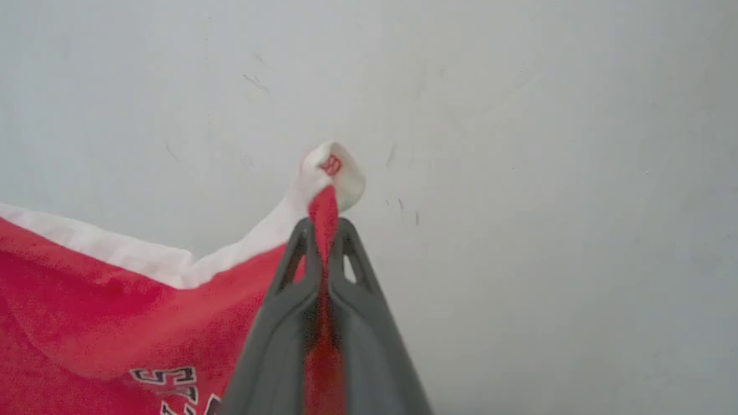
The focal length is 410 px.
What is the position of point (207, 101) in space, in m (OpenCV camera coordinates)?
(-0.171, -0.112, 0.414)

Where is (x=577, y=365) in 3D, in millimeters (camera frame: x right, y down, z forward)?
(217, 165, 465)

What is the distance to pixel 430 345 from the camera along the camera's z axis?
499mm

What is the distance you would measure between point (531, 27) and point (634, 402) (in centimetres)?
40.5

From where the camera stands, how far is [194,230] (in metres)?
0.50

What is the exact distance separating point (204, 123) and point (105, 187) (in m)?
0.19

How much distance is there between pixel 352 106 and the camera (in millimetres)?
384

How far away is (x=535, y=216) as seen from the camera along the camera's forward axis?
1.297 ft

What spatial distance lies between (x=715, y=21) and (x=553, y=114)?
121 millimetres

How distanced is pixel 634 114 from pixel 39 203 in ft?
2.36

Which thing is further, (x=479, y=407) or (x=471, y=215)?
(x=479, y=407)

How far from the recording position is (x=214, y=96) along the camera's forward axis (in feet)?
1.34

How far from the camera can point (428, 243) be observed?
1.424 feet

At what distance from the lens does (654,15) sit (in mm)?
304

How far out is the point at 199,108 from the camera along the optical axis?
0.42 meters

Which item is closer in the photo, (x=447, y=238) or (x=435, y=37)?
(x=435, y=37)

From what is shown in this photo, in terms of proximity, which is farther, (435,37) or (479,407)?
(479,407)

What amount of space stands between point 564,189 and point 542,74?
0.10 meters

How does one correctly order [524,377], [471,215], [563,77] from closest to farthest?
[563,77] < [471,215] < [524,377]

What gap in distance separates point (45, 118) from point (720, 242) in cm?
72.8

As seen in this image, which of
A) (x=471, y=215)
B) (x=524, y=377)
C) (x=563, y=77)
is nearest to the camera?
(x=563, y=77)

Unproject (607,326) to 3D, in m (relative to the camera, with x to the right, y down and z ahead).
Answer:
(0.232, 0.115, 0.433)

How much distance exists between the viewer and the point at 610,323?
43.1 cm
